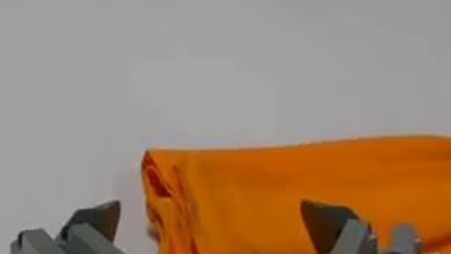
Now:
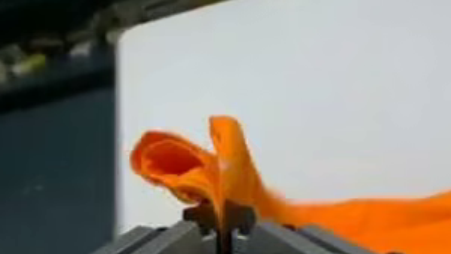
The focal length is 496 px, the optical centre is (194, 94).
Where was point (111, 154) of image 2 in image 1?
out of view
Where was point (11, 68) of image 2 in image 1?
out of view
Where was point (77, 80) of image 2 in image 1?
out of view
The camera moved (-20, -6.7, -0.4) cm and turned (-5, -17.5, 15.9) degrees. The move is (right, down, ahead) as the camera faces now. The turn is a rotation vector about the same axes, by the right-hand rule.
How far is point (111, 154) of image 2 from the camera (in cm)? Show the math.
In image 1: out of view, so can't triangulate
Estimated depth ≈ 171.0 cm
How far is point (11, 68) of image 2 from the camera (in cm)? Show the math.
In image 1: out of view, so can't triangulate
Estimated depth ≈ 199.4 cm
